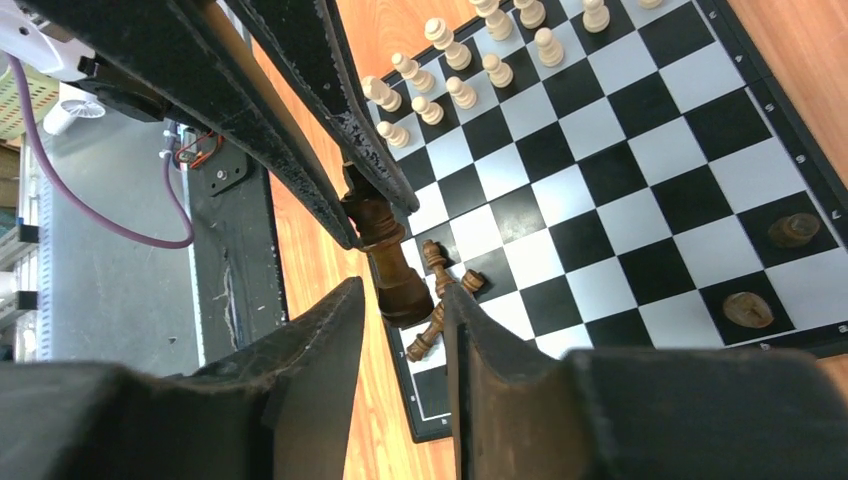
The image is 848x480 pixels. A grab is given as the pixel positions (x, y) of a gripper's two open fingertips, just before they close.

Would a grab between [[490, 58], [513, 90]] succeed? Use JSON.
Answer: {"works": true}

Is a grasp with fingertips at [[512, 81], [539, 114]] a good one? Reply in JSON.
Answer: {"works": false, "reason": "finger_hits_object"}

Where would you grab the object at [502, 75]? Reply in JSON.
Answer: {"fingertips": [[498, 107], [504, 43]]}

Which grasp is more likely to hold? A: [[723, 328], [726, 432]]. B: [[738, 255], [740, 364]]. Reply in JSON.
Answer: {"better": "B", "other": "finger_hits_object"}

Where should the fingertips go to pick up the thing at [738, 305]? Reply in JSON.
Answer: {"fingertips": [[742, 346], [744, 272]]}

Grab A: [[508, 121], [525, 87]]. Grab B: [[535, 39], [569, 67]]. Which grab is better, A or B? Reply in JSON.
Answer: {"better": "B", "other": "misses"}

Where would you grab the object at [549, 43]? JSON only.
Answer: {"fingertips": [[527, 69], [577, 39]]}

